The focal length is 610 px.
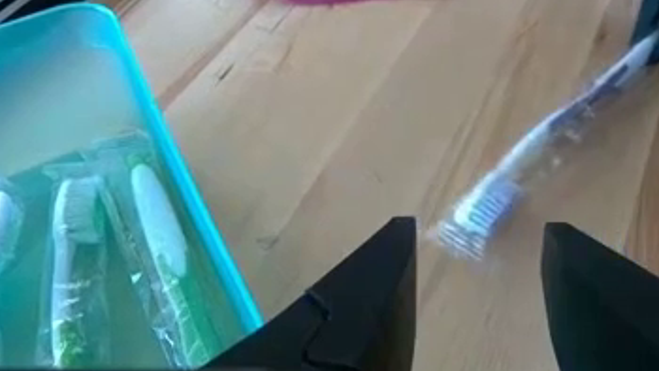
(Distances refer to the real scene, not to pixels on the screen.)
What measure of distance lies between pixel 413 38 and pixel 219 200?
0.446 feet

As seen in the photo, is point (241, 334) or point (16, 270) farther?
point (16, 270)

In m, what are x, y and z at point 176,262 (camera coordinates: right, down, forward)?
(-0.058, 0.029, 0.249)

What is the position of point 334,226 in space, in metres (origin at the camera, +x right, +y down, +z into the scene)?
(0.003, 0.017, 0.263)

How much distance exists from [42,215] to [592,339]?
249 mm

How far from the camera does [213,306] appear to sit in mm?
245

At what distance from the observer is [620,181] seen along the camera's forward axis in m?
0.260

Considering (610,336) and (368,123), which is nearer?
(610,336)

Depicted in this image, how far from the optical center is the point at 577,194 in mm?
259

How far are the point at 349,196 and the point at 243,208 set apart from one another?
46 millimetres

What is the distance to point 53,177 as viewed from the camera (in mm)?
286

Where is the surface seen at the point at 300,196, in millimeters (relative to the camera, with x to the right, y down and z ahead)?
(-12, 5, 274)

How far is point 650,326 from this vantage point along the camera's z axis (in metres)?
0.064

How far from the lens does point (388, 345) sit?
0.076 meters

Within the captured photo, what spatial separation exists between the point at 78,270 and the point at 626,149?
9.45 inches

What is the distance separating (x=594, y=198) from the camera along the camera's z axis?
0.841 feet

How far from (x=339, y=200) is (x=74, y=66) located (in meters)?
0.126

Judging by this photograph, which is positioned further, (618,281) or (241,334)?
(241,334)

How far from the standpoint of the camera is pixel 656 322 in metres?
0.065

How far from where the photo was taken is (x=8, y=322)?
0.251m

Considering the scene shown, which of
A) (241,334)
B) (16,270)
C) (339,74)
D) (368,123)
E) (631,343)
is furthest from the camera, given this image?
(339,74)

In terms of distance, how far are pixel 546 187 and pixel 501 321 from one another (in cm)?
6.8

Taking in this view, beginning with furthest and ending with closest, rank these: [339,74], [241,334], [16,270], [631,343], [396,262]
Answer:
[339,74]
[16,270]
[241,334]
[396,262]
[631,343]
